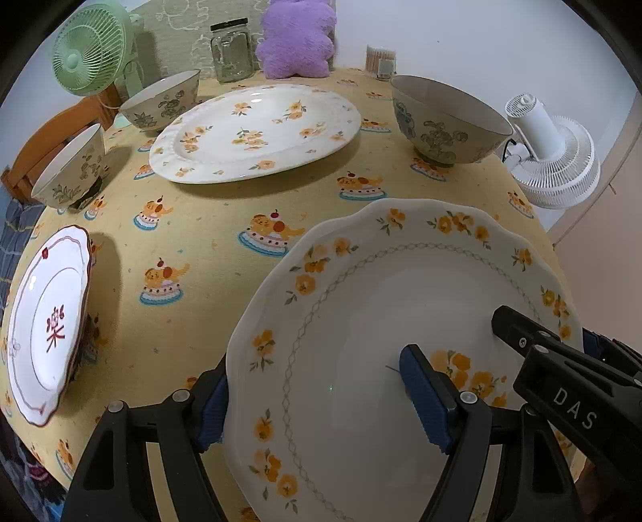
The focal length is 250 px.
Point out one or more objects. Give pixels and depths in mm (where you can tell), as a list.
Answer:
- toothpick box (381, 60)
- red character (55, 332)
- large oval flowered plate (257, 133): 217 mm
- green fan (92, 48)
- big bowl (445, 120): 139 mm
- table (192, 240): 157 mm

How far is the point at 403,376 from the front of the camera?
107 millimetres

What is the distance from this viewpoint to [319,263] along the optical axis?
0.385 ft

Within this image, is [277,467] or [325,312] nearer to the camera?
[277,467]

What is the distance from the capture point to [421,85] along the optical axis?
0.187 meters

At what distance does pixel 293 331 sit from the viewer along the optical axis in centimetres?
10.9

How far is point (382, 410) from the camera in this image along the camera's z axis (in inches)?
4.21

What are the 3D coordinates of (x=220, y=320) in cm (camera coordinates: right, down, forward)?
(-6.0, 2.3, 13.2)

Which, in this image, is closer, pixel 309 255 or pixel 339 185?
pixel 309 255

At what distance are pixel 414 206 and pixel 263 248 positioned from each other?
0.317ft

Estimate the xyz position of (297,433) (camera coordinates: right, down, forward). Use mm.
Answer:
(-12, 69, 95)

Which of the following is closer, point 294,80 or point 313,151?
point 313,151

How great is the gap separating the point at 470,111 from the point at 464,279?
0.203 metres

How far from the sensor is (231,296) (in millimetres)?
139

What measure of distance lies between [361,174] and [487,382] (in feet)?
0.590

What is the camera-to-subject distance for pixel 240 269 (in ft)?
0.483

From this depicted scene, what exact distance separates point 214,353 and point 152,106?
0.293 meters

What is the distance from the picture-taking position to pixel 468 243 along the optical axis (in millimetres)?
133
